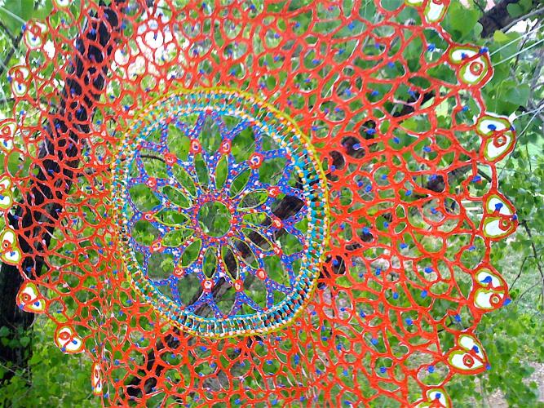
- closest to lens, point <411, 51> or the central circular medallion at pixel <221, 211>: Point <411, 51>.
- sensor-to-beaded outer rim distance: 70.8 cm.
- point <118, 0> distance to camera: 74.6 cm.
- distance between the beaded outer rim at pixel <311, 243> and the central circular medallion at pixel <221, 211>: 13.9 cm.
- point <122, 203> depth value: 76.5 cm.
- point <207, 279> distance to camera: 75.5 cm.
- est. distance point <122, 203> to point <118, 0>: 19.8 cm.
